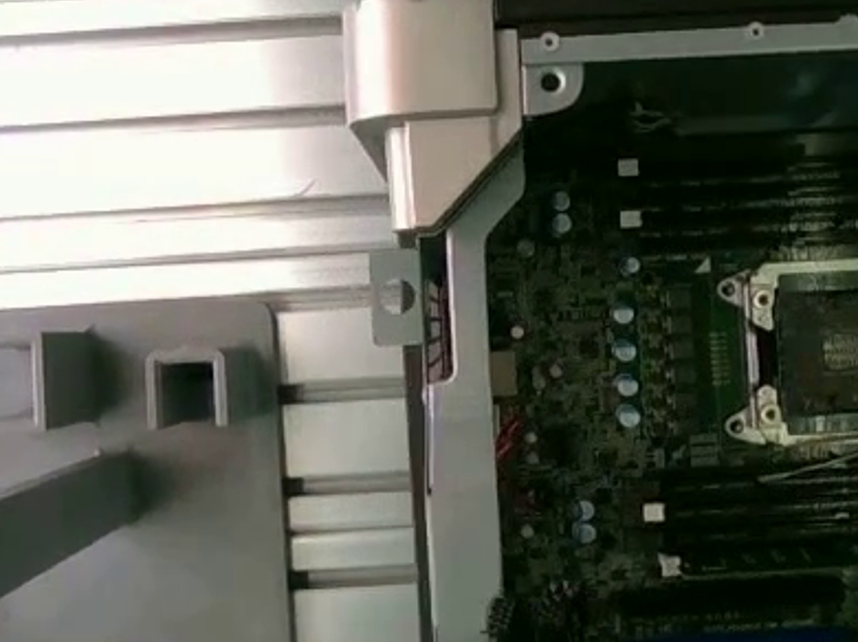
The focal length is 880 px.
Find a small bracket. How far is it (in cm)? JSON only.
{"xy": [394, 269], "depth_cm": 22.2}
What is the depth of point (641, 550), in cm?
35.3
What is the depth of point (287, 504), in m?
0.37
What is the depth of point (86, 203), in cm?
37.7
